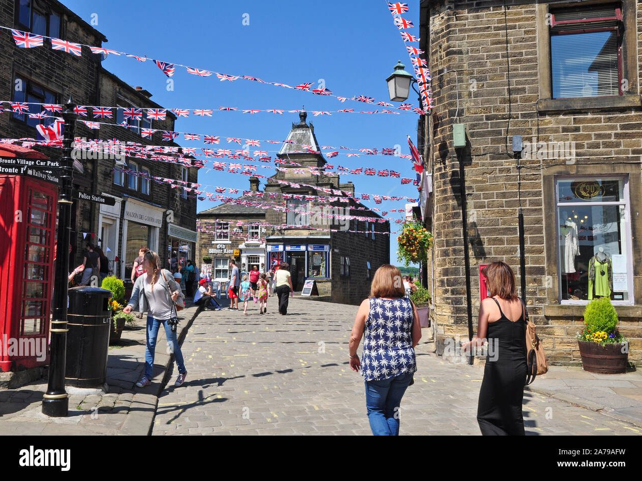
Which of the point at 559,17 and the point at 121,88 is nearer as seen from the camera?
the point at 559,17

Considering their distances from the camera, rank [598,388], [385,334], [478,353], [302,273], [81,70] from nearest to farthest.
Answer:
[385,334]
[598,388]
[478,353]
[81,70]
[302,273]

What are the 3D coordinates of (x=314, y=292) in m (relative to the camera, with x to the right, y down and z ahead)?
(-0.40, 3.15, 32.09)

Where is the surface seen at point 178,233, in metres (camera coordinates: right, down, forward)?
(-8.23, -0.41, 30.61)

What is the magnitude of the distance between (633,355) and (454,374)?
3264mm

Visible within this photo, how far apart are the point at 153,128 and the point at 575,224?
932 inches

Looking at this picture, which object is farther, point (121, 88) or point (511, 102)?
point (121, 88)

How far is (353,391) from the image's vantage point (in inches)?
288

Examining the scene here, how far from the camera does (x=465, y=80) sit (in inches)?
403

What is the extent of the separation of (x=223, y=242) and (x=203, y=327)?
2861 centimetres

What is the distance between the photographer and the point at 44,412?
539 cm

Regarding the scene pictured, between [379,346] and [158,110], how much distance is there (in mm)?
8685

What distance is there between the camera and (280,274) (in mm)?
18253

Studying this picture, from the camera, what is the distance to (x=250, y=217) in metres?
42.5

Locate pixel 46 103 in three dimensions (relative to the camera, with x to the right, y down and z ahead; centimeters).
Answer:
(-939, -470, 1813)

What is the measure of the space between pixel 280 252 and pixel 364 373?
33469 mm

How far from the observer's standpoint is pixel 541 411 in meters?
6.43

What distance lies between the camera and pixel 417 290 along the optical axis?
16118mm

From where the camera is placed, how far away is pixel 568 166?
31.9ft

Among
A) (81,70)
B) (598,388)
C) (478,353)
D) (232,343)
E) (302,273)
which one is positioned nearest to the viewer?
(598,388)

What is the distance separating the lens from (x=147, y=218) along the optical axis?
1054 inches

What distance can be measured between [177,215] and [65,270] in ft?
84.4

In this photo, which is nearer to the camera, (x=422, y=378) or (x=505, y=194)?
(x=422, y=378)
